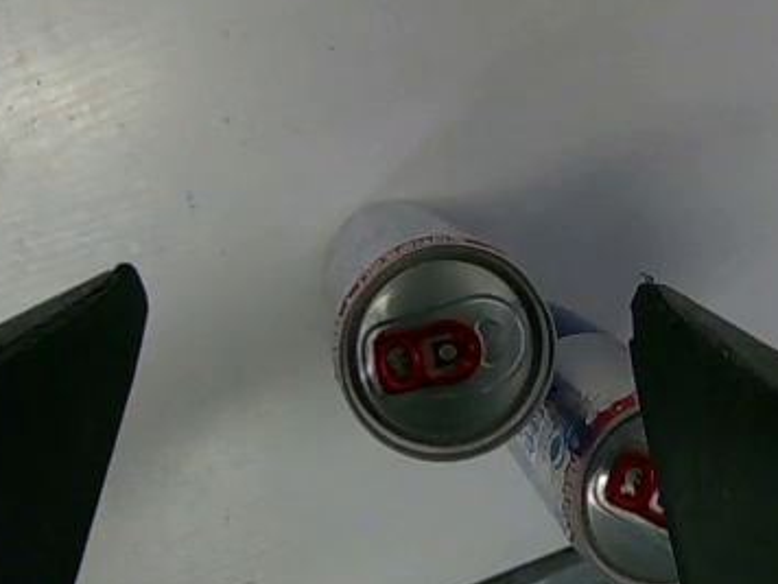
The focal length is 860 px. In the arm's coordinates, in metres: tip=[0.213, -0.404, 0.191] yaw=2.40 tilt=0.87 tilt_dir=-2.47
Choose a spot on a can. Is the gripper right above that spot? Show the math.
Can: pixel (444, 331)
Where the gripper would land: (355, 266)
Gap right in the image ≈ 0.020 m
Gap up in the image ≈ -0.014 m
Image right, in the arm's axes = (cos(yaw), sin(yaw)) = (cos(2.40), sin(2.40)) = (-0.737, 0.675)
Image up, in the arm's axes = (-sin(yaw), cos(yaw)) = (-0.675, -0.737)
Move = gap right × image right + gap up × image up = 0.020 × (-0.737, 0.675) + (-0.014) × (-0.675, -0.737) = (-0.005, 0.024) m
New position = tip + move = (0.213, -0.404) + (-0.005, 0.024) = (0.208, -0.380) m
Distance to move = √((-0.005)² + 0.024²) = 0.025 m
Lined up (within 0.02 m)? 0.025 ≥ 0.02, so no
